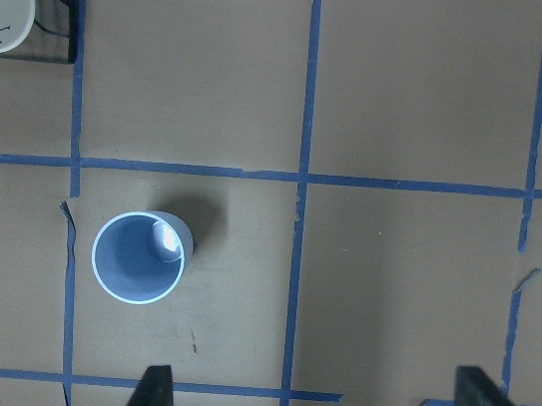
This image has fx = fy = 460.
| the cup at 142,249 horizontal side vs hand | Left |
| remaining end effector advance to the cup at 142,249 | 33 cm |
